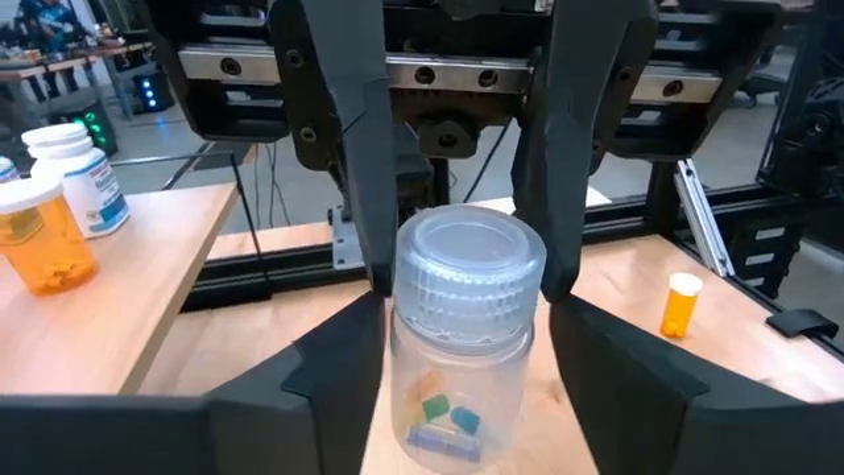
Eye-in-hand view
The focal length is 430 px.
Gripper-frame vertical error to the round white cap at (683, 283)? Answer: down 11.3 centimeters
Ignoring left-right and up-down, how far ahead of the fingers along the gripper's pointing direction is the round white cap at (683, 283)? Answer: 25.8 centimeters
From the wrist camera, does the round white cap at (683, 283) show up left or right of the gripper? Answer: right
